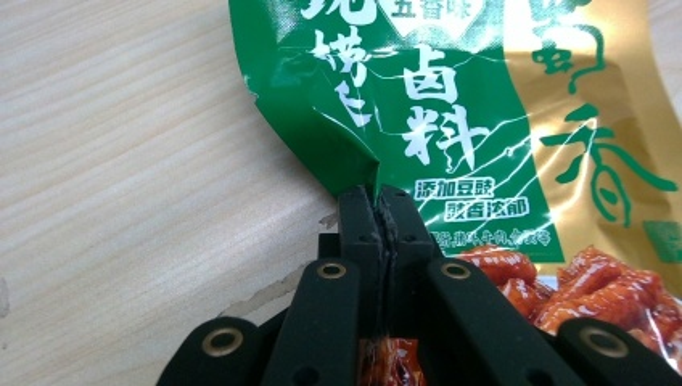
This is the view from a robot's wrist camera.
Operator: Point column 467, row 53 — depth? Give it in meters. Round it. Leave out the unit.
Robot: 0.12
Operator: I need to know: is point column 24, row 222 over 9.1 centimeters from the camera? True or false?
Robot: true
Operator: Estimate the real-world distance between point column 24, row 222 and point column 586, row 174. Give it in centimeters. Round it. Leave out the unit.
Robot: 19
